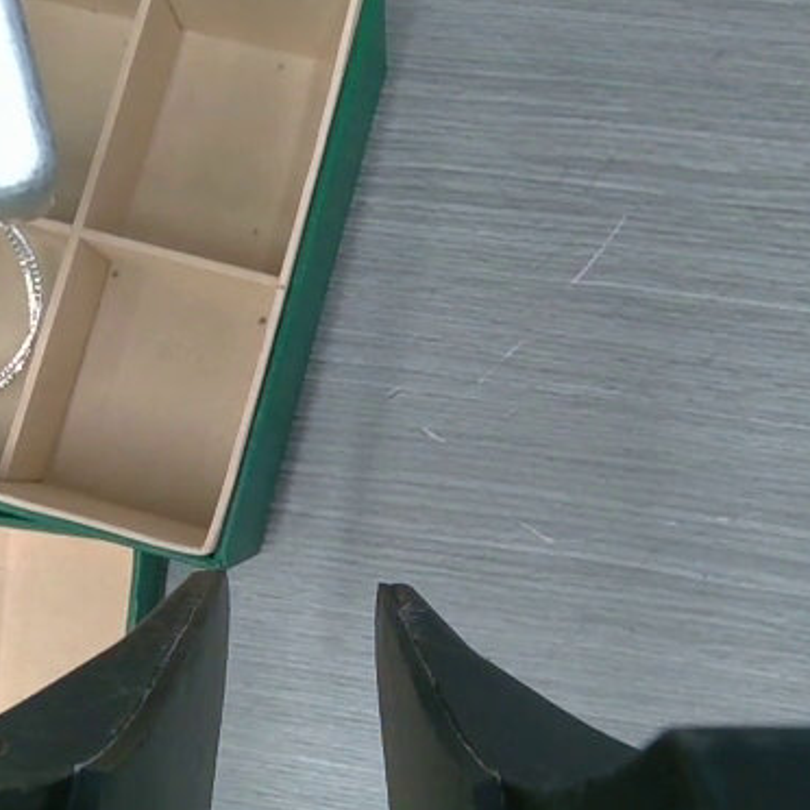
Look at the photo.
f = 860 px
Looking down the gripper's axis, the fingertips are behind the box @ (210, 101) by 20 cm.
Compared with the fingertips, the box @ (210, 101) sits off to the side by 3 cm left.
